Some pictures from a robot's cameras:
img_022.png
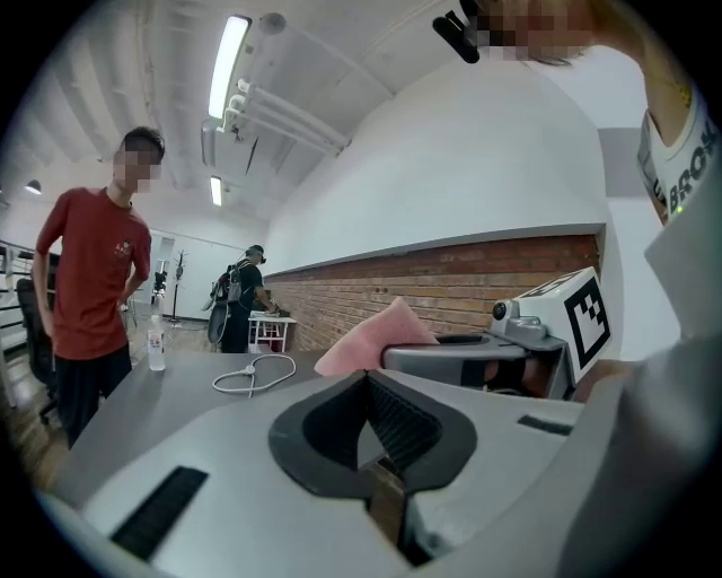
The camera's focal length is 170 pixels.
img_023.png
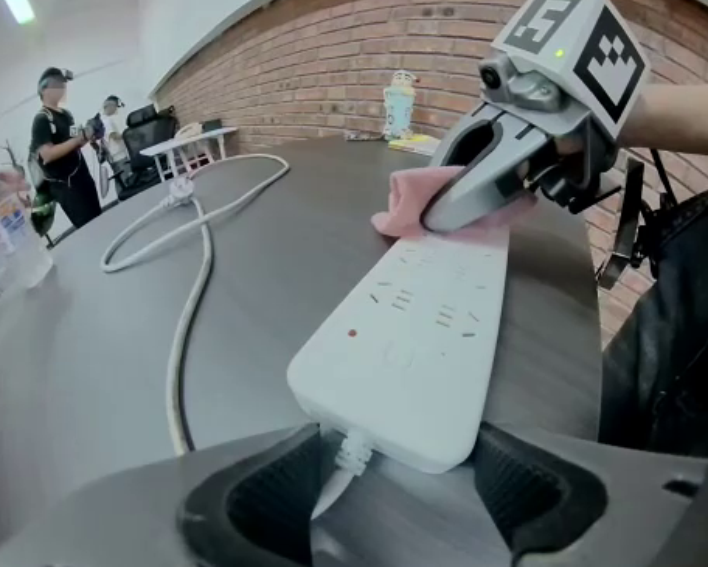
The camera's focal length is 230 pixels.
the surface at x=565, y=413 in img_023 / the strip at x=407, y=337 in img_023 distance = 11 cm
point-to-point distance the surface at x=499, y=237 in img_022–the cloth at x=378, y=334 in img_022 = 76 cm
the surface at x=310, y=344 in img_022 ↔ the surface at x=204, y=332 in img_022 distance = 321 cm
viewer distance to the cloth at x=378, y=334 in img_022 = 13 cm
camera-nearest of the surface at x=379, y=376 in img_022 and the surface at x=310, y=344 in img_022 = The surface at x=379, y=376 in img_022
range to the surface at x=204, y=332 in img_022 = 297 cm
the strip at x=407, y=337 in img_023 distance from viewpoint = 11 cm
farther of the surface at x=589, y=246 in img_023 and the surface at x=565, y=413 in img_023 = The surface at x=589, y=246 in img_023
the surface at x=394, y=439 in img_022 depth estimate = 7 cm
